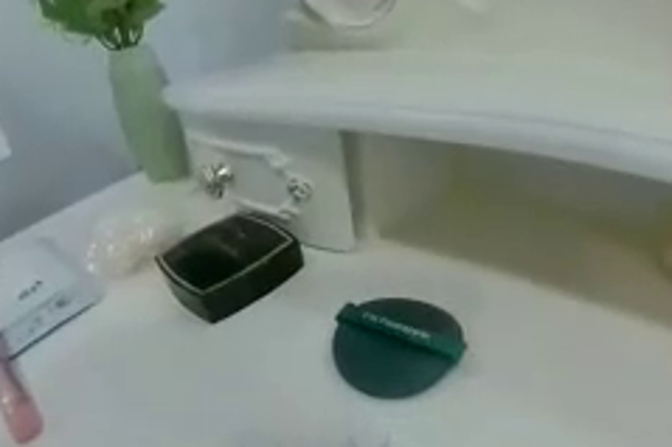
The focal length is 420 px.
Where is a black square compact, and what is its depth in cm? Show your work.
Location: (229, 265)
Endpoints: (174, 296), (285, 230)
Size in the image = sqrt((285 - 174)^2 + (296 - 230)^2) = 129 px
Actual size ≈ 7.0 cm
Distance from the camera = focal length * actual size / size in the image = 420 * 7.0 / 129 = 22.8 cm
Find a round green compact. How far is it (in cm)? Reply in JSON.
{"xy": [395, 341], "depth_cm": 17.2}
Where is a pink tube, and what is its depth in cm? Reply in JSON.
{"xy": [12, 378], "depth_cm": 17.5}
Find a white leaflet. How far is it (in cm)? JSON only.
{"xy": [29, 288], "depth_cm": 24.1}
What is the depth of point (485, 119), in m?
0.151
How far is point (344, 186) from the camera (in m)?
0.223
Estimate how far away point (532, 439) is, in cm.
13.5
